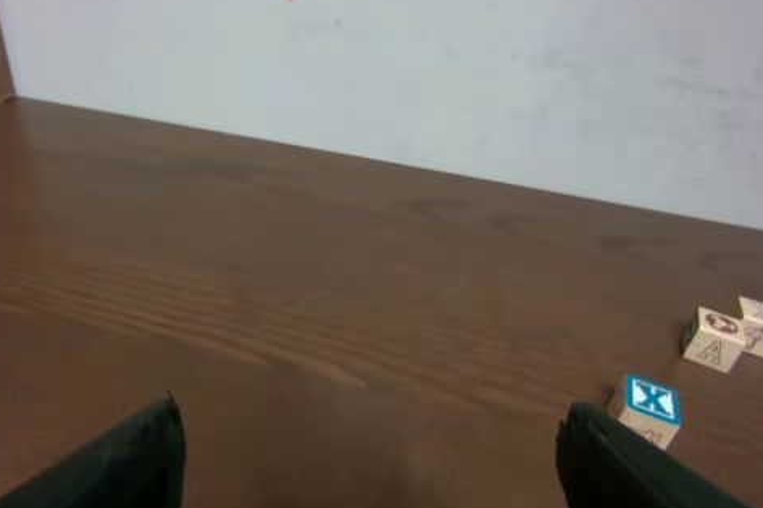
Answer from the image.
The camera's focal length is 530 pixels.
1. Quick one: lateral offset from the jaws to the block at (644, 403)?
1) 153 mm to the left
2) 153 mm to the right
2) 153 mm to the right
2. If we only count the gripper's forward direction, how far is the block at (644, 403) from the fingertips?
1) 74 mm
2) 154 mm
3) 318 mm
2) 154 mm
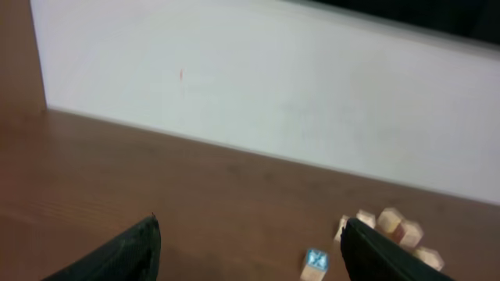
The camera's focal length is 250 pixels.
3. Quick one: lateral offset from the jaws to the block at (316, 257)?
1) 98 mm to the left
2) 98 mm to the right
2) 98 mm to the right
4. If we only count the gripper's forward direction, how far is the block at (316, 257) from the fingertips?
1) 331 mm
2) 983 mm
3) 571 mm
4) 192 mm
4) 192 mm
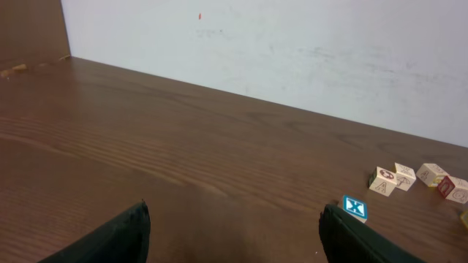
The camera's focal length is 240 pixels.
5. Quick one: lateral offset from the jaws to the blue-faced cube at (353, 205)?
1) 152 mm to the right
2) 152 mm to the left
1) 152 mm to the right
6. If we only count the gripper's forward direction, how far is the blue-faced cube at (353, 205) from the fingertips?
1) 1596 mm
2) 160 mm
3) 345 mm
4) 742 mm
2) 160 mm
